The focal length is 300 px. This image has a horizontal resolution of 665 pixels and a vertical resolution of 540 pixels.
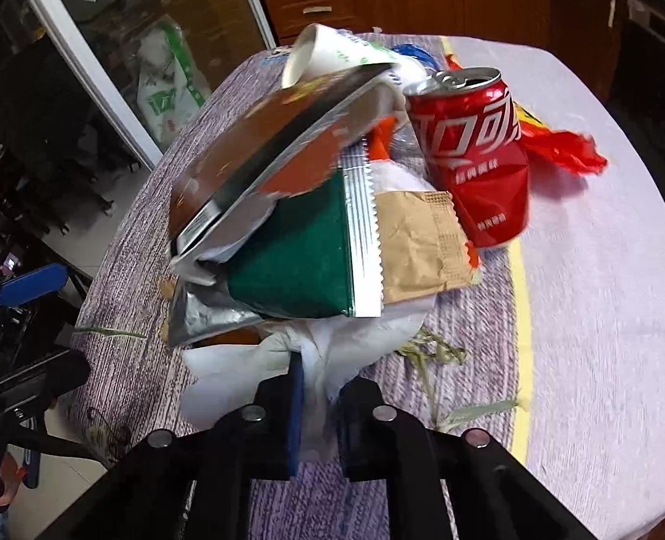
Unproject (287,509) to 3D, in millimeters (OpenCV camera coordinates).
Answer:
(-22, 124, 120)

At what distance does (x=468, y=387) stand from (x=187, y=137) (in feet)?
1.254

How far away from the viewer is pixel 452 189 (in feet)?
0.428

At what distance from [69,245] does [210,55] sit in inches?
47.07

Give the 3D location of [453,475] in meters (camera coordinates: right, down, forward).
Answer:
(0.033, 0.054, 0.062)

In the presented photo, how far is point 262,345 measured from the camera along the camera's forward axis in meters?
0.116

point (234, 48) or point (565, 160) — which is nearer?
point (565, 160)

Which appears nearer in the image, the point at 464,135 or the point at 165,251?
the point at 464,135

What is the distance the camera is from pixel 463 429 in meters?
0.128

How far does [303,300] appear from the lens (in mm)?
94

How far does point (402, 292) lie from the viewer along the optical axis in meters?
0.099

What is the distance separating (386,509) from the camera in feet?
0.373

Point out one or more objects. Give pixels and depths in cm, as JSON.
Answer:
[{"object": "red cola can", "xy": [474, 155], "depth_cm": 11.6}, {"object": "red wrapper", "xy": [562, 150], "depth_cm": 15.5}, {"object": "white plastic bag", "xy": [347, 342], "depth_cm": 10.8}, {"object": "green wrapper", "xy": [297, 263], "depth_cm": 9.5}]

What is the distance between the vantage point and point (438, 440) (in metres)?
0.071

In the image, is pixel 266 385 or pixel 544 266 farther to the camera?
pixel 544 266

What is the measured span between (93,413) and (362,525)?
21.3 centimetres

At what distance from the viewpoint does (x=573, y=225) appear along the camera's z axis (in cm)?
16.9

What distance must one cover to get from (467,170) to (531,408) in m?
0.126
